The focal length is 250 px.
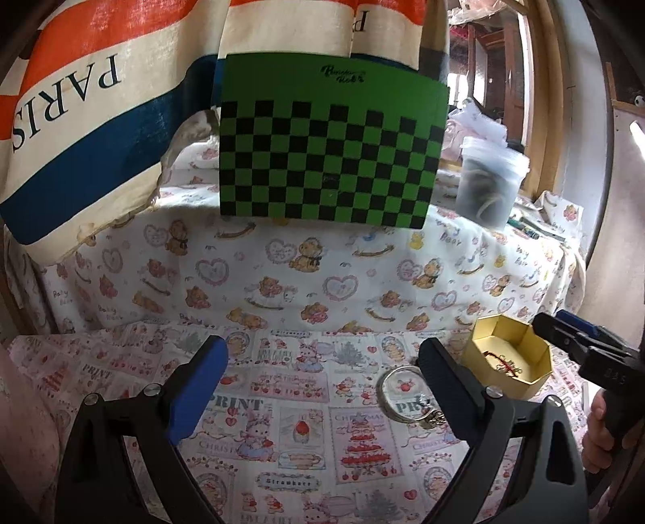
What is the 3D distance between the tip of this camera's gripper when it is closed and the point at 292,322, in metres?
0.147

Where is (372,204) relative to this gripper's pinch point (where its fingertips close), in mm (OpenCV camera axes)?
(41, -87, 59)

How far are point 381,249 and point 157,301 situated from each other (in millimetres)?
260

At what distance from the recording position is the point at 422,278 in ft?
0.836

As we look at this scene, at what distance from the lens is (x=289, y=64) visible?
0.126 meters

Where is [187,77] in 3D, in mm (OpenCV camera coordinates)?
(-110, -158, 136)

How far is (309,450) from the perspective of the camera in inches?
6.10

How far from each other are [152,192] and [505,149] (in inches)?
14.57

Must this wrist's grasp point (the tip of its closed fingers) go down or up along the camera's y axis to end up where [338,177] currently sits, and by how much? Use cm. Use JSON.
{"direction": "up", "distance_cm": 10.3}

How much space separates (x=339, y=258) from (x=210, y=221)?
5.00 inches

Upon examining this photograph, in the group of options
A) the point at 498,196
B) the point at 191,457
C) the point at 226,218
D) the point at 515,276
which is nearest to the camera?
the point at 191,457

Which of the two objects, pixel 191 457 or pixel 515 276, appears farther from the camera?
pixel 515 276

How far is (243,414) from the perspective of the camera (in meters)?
0.173

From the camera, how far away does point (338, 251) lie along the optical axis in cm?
23.3

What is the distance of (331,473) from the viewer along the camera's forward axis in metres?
0.139

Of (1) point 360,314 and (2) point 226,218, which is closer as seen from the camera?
(2) point 226,218

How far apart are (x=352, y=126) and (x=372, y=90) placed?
1.29 inches

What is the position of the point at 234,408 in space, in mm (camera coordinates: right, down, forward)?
(-73, 118, 177)

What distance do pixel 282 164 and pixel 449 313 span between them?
266mm

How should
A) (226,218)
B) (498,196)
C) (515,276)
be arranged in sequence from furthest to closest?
(515,276) > (498,196) > (226,218)

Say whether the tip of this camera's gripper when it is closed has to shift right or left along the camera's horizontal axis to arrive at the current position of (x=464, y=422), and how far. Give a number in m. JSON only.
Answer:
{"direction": "right", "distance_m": 0.049}

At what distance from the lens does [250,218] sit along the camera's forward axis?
210 millimetres

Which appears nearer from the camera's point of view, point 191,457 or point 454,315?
point 191,457

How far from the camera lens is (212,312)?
0.847 ft

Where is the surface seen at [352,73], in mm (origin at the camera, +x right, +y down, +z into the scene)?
(22, -137, 133)

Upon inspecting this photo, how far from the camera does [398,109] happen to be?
14.8 cm

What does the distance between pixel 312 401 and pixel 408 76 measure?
0.906ft
